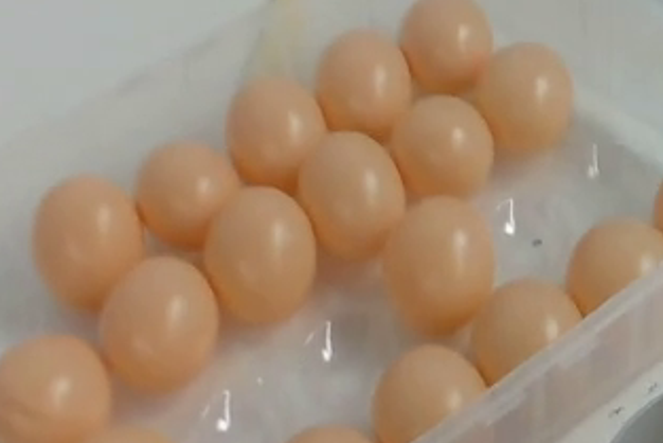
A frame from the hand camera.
The large egg at <87, 240> has a width of four centimetres.
The camera sees the large egg at <87, 240> at a depth of forty-nine centimetres.
